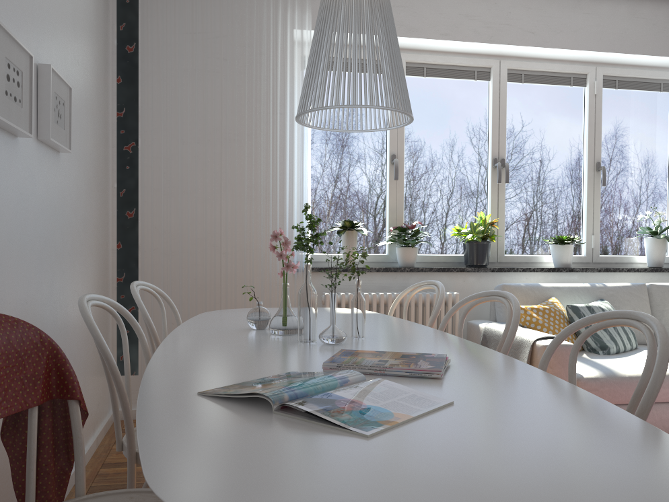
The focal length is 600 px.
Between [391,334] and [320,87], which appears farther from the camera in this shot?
[391,334]

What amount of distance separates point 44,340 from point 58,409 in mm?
182

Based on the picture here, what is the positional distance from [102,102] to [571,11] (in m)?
3.16

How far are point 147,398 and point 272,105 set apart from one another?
2.85 metres

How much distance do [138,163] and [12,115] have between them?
1892mm

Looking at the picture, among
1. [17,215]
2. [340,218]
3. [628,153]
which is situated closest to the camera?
[17,215]

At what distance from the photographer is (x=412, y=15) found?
3957 mm

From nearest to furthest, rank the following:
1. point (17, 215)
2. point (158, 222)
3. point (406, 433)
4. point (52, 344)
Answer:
point (406, 433), point (52, 344), point (17, 215), point (158, 222)

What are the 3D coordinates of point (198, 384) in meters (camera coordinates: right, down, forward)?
(-0.28, 0.27, 1.22)

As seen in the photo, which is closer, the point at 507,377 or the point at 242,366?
the point at 507,377

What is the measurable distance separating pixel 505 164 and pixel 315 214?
139cm

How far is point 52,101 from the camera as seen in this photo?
7.23ft

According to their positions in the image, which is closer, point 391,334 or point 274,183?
point 391,334

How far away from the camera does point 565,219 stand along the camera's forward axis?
4.45 m

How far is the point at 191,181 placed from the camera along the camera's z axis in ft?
11.9

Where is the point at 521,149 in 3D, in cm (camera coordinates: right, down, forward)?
(137, -74, 438)

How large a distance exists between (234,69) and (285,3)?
526mm

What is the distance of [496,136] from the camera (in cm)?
430

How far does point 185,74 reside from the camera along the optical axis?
360 centimetres

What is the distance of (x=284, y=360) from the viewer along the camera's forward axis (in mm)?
1492

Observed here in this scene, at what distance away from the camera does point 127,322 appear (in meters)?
3.63

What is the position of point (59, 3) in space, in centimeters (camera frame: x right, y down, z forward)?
(-113, -102, 246)

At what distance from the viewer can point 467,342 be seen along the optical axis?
70.9 inches
